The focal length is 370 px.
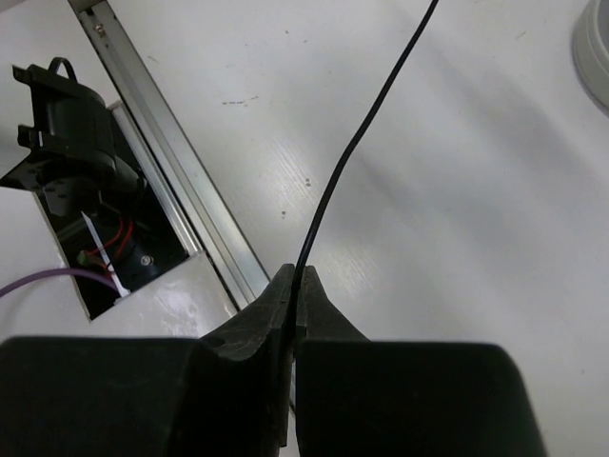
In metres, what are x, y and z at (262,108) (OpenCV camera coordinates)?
(-0.056, -0.129, 0.410)

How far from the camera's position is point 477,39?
1.372 ft

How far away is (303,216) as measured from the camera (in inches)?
14.85

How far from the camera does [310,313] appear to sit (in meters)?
0.09

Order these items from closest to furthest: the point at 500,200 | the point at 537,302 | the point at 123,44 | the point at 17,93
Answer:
the point at 17,93
the point at 537,302
the point at 500,200
the point at 123,44

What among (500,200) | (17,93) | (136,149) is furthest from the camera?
(136,149)

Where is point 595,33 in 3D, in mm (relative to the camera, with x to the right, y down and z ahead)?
(284, -193, 372)

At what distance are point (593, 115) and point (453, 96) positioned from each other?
14.5 centimetres

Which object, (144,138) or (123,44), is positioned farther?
(123,44)

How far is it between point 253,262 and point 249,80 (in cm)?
20.7

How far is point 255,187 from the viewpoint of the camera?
38.8 cm

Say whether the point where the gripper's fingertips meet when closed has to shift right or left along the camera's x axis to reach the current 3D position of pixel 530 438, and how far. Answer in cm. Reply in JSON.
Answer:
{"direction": "right", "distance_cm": 2.3}

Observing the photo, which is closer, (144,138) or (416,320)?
(416,320)

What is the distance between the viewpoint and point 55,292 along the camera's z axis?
36.9 cm

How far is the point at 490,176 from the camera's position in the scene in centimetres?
37.7

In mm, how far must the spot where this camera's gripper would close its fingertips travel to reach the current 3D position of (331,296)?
213

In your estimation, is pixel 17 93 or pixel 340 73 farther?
pixel 340 73

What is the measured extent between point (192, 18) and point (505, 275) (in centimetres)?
45.2

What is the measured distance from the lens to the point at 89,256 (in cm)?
37.4

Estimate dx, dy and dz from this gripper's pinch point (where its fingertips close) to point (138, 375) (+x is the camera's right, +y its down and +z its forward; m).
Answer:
(-0.009, -0.006, -0.118)

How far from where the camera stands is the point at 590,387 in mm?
324

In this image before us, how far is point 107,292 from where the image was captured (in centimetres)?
36.6

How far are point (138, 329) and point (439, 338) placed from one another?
0.923 feet

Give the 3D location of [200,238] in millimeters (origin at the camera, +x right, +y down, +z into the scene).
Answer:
(-114, 13, 378)

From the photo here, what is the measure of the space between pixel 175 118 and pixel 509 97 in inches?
14.41

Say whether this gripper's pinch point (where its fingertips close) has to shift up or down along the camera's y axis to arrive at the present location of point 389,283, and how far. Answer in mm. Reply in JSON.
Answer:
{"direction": "down", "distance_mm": 36}

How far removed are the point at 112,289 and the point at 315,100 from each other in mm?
287
